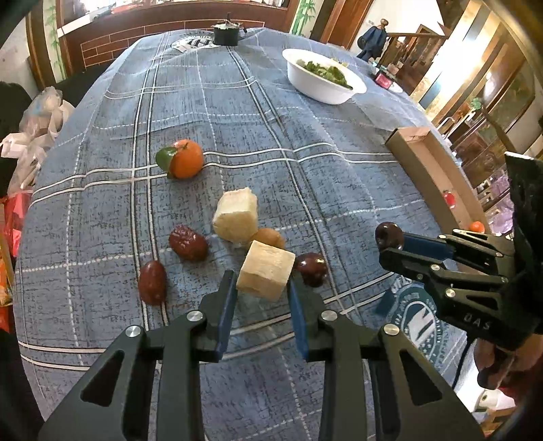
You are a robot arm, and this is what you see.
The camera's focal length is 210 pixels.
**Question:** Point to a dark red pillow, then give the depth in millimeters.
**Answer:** Not visible

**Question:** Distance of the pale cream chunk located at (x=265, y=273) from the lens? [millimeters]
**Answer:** Approx. 108 millimeters

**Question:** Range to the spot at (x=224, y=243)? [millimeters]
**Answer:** Approx. 159 millimeters

